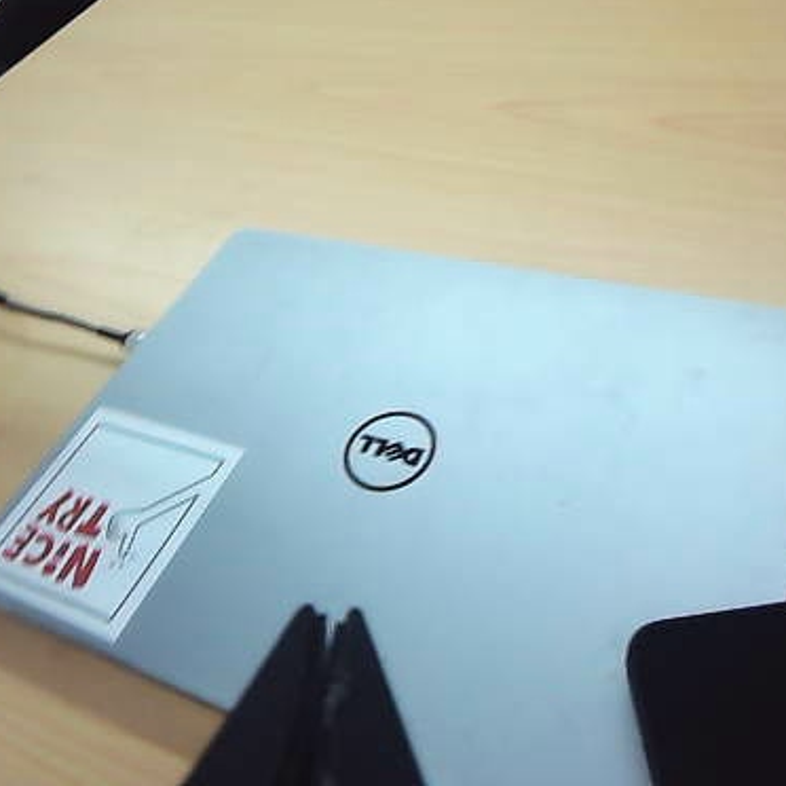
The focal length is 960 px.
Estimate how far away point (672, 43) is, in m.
0.617
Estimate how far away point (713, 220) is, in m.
0.488
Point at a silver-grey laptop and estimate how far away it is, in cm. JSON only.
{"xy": [518, 463], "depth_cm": 38.1}
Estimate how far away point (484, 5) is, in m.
0.718
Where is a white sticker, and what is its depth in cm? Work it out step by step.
Position in the image: (89, 537)
Opposite edges: (37, 609), (163, 427)
Size in pixels = √((163 − 37)² + (609 − 427)²) = 221 px
Actual size ≈ 9.1 cm
Distance = focal length × actual size ÷ size in pixels = 960 × 9.1 ÷ 221 = 39.5 cm
